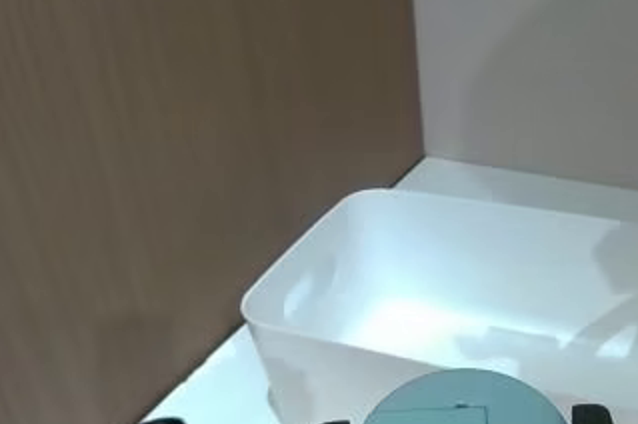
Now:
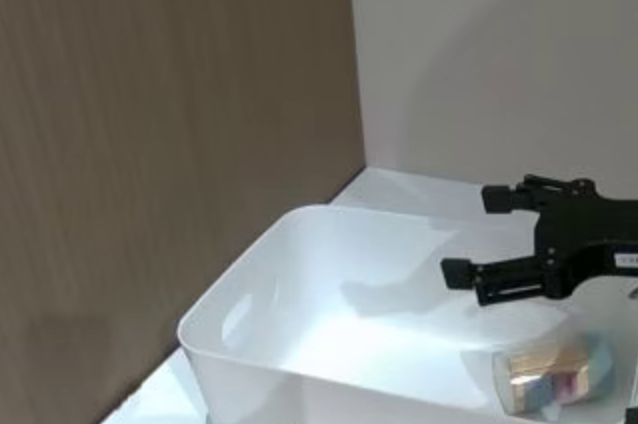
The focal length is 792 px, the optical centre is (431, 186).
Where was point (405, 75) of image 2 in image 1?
[465, 63]
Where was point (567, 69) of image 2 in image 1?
[627, 56]
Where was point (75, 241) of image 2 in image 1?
[146, 217]
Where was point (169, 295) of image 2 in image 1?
[233, 276]
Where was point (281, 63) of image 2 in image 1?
[343, 50]
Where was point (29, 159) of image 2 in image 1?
[104, 137]
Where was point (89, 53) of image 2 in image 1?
[161, 36]
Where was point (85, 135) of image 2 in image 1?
[156, 115]
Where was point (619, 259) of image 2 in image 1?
moved
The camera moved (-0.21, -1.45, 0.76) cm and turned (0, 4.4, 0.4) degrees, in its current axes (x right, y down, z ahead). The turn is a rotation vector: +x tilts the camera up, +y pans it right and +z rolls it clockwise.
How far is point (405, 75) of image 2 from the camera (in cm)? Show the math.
Match in image 1: (465, 63)
Lens distortion: small
With the camera's turn undone = (465, 63) rotated by (0, -4.4, -0.4) degrees = (403, 63)
Shift in y = 63 - 75 = -12 px
Pixels from centre = 63 - 186 = -123 px
Depth = (focal length * move down - pixels from centre * move ahead) / shift = (792 * (-1.45) - (-123) * 0.76) / (-12) = (-1148.4 - (-93.48)) / (-12) = -1054.92 / (-12) = 87.9 cm
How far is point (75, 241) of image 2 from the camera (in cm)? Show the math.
Match in image 1: (146, 217)
Lens distortion: small
With the camera's turn undone = (146, 217) rotated by (0, -4.4, -0.4) degrees = (75, 220)
Shift in y = 220 - 241 = -21 px
Pixels from centre = 220 - 186 = 34 px
Depth = (focal length * move down - pixels from centre * move ahead) / shift = (792 * (-1.45) - 34 * 0.76) / (-21) = (-1148.4 - 25.84) / (-21) = -1174.24 / (-21) = 55.9 cm
